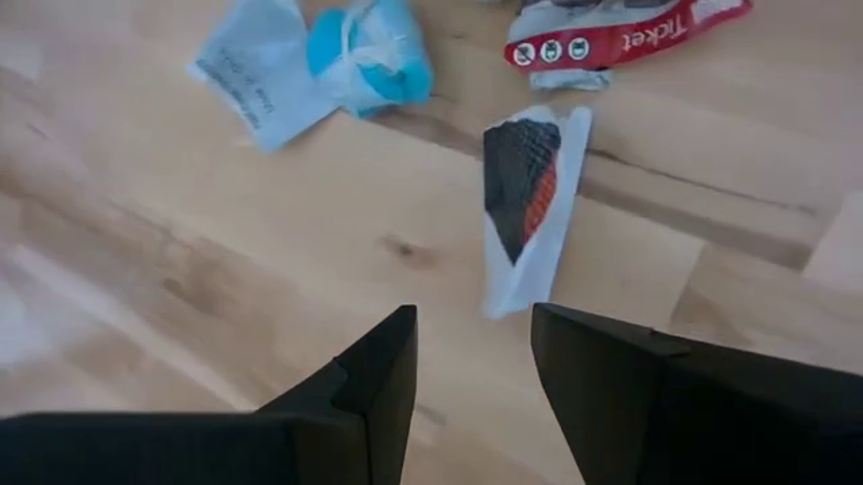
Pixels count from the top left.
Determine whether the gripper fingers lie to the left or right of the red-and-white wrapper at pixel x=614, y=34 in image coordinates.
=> Left.
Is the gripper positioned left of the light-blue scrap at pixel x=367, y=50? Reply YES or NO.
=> NO.
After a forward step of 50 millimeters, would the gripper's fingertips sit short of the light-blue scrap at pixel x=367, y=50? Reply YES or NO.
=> YES.
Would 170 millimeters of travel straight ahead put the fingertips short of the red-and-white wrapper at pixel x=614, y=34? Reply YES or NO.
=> NO.
